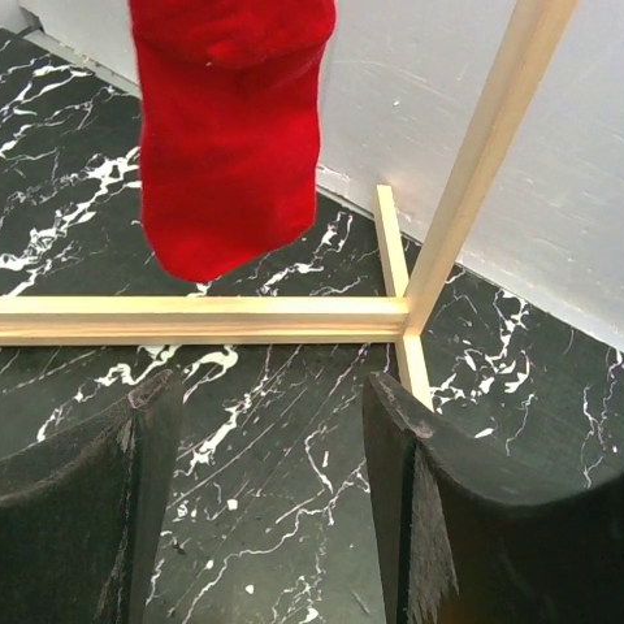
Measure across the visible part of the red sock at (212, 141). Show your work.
Real size ≈ 6.1 cm
Edges: (141, 141), (319, 141)
Apparent size = 319 - 141 = 178 px
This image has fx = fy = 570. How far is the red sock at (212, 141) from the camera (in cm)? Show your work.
Distance = focal length * real size / apparent size = 570 * 6.1 / 178 = 19.5 cm
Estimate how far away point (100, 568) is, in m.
0.084
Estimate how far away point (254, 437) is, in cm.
36.7
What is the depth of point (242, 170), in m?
0.189
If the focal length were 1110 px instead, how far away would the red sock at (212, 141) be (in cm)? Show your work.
Distance = focal length * real size / apparent size = 1110 * 6.1 / 178 = 38.0 cm
